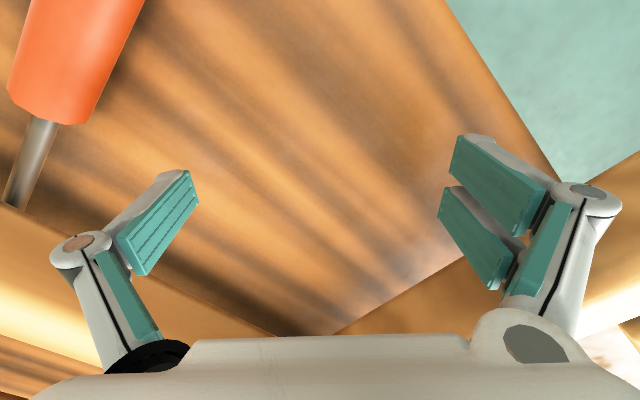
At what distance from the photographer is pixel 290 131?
0.476 feet

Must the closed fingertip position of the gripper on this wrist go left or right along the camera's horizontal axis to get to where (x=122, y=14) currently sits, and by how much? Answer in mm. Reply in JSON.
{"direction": "left", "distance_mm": 74}

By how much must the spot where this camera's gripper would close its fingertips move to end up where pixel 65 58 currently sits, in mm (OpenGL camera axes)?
(-96, 45, 28)

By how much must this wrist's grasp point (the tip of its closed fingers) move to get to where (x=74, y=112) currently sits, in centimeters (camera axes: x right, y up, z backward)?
(-10.8, 3.0, 1.1)

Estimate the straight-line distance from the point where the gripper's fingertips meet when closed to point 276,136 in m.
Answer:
0.039

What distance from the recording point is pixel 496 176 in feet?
0.306

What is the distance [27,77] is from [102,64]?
2.6 cm

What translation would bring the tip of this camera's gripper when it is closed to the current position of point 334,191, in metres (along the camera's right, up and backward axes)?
(0.009, -0.003, -0.035)

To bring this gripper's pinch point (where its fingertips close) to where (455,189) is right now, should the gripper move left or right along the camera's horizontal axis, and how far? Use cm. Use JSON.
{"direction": "right", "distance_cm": 6.3}

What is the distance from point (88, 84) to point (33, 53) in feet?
0.056

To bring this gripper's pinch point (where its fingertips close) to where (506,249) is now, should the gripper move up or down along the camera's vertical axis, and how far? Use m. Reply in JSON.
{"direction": "down", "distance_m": 0.026}

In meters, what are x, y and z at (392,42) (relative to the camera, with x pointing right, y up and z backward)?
(0.033, 0.072, -0.123)

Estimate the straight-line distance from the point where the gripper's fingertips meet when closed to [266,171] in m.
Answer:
0.042

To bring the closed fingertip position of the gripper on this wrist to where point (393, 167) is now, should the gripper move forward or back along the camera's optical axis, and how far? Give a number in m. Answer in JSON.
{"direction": "forward", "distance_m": 0.027}

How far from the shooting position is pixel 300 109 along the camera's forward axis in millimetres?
139

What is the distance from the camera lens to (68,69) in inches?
4.16

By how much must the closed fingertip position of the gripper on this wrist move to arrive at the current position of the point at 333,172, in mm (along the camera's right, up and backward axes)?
(8, 8, -28)

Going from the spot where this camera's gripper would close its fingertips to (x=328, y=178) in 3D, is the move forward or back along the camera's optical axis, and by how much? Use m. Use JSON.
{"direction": "forward", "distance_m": 0.030}

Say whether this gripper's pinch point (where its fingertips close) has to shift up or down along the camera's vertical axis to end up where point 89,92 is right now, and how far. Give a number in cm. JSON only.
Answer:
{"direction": "up", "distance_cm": 3.8}

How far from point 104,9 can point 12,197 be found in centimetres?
12.0
